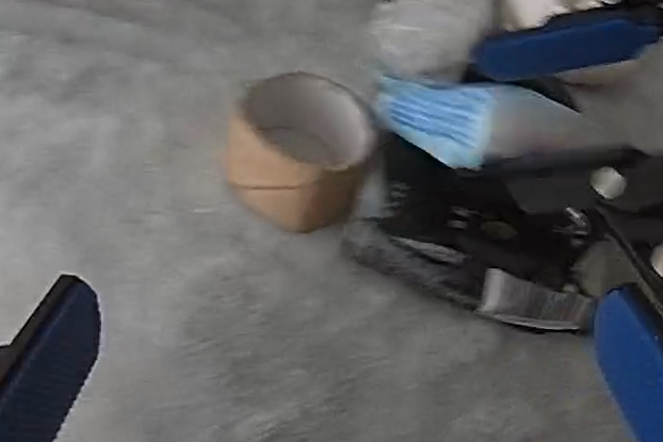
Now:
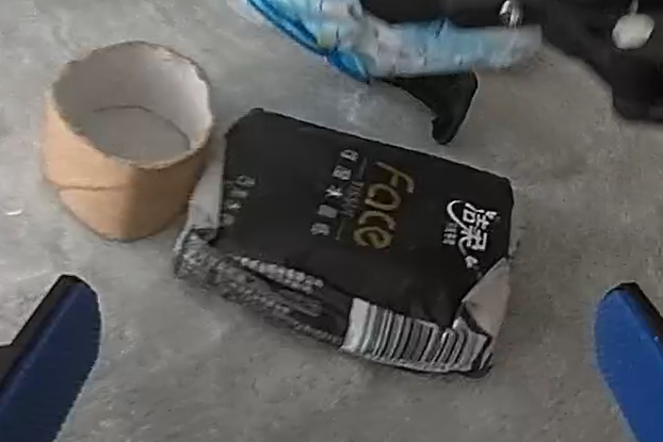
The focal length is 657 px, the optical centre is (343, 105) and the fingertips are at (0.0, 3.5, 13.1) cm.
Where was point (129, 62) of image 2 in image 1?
[293, 89]
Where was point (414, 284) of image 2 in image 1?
[529, 265]
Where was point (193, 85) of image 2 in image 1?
[348, 108]
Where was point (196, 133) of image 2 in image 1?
[353, 146]
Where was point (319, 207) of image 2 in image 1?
[453, 207]
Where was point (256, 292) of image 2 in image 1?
[414, 266]
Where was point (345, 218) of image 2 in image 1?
[474, 216]
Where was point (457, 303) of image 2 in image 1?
[567, 273]
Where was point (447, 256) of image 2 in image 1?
[556, 241]
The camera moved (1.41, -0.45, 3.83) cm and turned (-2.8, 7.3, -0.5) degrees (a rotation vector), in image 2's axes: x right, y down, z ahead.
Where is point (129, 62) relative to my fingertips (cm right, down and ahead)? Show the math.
Match in image 1: (293, 89)
Lens distortion: too large to triangulate
Depth by eye ~ 17.0 cm
Right of the camera ~ -5.8 cm
Down from the camera ~ -1.2 cm
Offset = (right, down, depth) - fingertips = (-5.8, -1.2, 17.0) - (0.0, 3.5, 13.1) = (-5.8, -4.7, 3.9) cm
Between the fingers? no
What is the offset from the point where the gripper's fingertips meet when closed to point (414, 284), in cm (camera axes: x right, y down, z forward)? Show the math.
Match in image 1: (529, 265)
Lens distortion: small
Corrected for the turn = (529, 265) rotated by (2.8, -7.3, 0.5) degrees = (439, 229)
Parallax in y = 229 - 284 = -55 px
Pixels from centre = 229 - 105 = 124 px
Depth = (focal length * move down - pixels from centre * move ahead) / parallax = (657 * (-0.45) - 124 * 3.83) / (-55) = (-295.65 - 474.92) / (-55) = -770.57 / (-55) = 14.0 cm
Right of the camera ~ 1.6 cm
Down from the camera ~ 4.0 cm
Offset = (right, down, depth) - fingertips = (1.6, 4.0, 14.0) - (0.0, 3.5, 13.1) = (1.6, 0.5, 0.9) cm
Between the fingers? maybe
